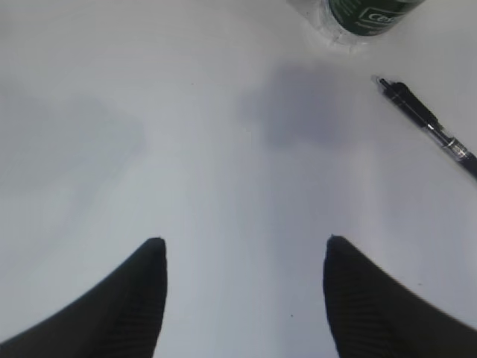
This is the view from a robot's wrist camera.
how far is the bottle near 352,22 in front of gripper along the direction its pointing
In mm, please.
188 mm
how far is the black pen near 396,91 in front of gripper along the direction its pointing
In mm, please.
196 mm
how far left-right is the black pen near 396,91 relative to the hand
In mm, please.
122 mm right
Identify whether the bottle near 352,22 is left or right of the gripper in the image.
Right
